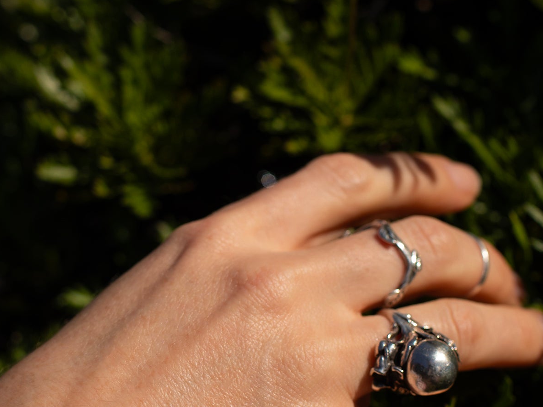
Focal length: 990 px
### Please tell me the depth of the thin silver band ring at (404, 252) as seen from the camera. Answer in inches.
9.0 in

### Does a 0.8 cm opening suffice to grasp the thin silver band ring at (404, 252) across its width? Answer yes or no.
no

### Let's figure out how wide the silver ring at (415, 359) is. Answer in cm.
1.8 cm

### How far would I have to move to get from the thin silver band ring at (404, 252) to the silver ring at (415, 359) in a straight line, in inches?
1.1 in

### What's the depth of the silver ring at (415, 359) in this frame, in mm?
212 mm

